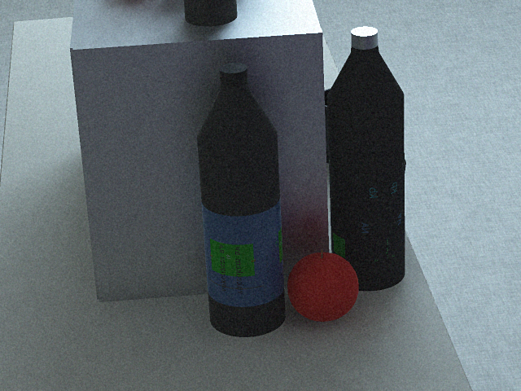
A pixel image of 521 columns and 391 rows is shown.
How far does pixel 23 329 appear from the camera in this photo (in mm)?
1801

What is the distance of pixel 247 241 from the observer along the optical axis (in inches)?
67.26

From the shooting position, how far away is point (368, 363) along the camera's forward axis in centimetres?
170.3

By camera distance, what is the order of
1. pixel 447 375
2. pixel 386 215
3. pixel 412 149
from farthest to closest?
pixel 412 149
pixel 386 215
pixel 447 375

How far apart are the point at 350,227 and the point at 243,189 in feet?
0.607

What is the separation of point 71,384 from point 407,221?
2261mm

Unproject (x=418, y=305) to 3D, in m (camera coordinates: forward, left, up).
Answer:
(1.809, -0.183, -0.127)

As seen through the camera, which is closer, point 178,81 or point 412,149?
point 178,81

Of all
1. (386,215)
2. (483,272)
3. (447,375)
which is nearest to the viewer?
(447,375)

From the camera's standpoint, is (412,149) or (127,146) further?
(412,149)

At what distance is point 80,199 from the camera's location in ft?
6.874

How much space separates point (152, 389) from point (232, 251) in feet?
0.574

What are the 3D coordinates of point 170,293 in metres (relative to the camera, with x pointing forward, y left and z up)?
(1.851, 0.107, -0.117)

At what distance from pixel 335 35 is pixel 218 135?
3.426 meters

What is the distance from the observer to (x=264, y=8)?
179.4 centimetres

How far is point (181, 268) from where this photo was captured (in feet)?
6.024

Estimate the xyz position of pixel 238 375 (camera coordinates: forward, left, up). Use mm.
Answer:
(1695, 24, -196)

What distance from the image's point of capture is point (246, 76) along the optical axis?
1660 mm

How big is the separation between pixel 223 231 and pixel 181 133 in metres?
0.130

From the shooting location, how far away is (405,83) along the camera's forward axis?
4.664 m

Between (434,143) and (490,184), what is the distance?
0.948 feet

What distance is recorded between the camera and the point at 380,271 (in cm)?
183.2
